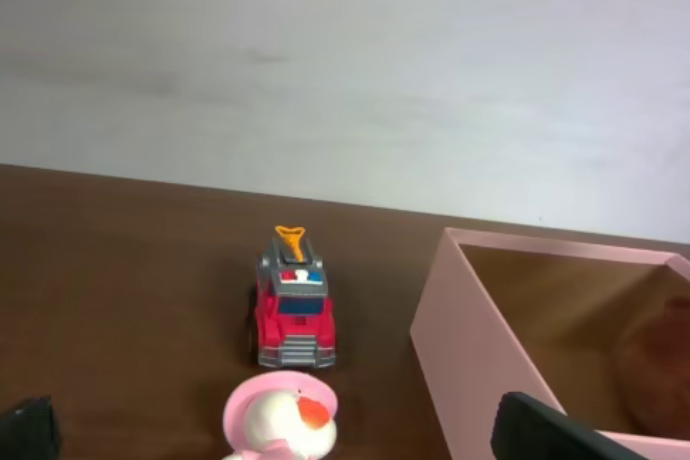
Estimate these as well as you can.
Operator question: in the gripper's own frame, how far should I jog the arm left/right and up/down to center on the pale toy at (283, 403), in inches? The gripper should go 0.1 in right and 4.4 in down.
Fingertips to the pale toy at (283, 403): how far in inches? roughly 6.4 in
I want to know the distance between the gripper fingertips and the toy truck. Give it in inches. The toy truck is 8.8 in away.
